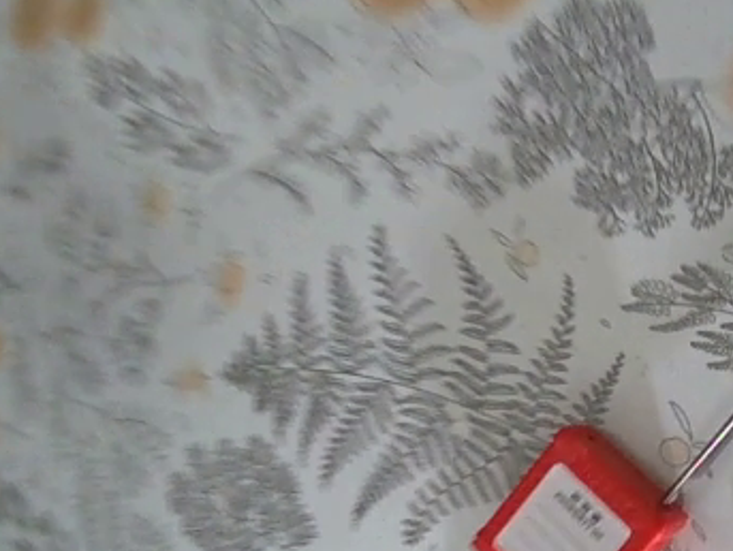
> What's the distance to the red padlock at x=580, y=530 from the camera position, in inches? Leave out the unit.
8.2
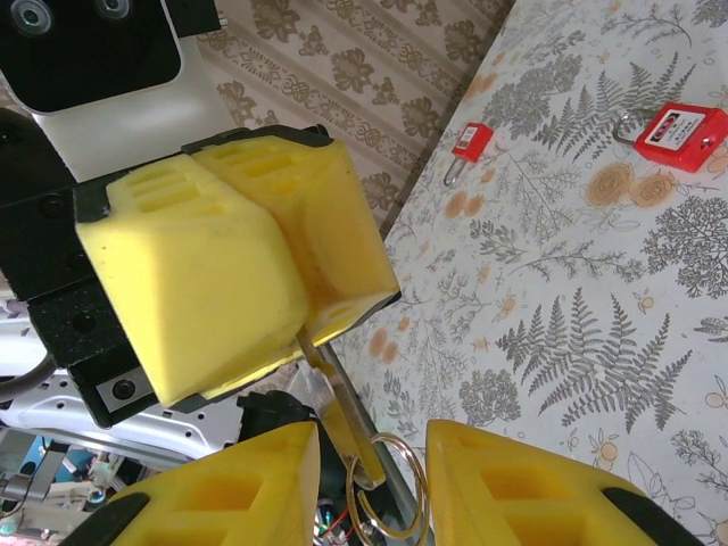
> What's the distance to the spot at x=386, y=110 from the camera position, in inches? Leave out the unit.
28.7
